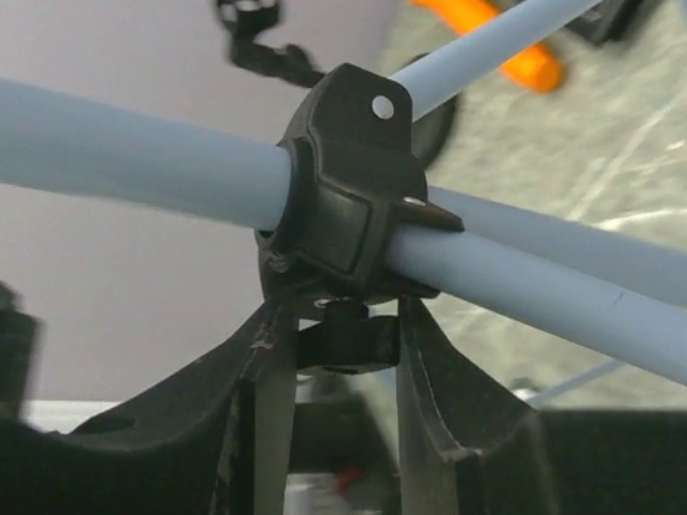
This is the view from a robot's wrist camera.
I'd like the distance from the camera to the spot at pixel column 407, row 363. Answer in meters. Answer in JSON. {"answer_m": 0.100}
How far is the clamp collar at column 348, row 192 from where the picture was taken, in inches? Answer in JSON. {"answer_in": 4.8}
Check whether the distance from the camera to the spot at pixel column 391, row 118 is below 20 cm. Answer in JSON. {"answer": true}
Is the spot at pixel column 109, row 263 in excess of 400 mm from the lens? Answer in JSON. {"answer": true}
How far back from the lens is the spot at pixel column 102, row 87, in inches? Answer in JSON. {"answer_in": 25.8}
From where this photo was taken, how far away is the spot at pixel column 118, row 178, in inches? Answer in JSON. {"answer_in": 4.8}
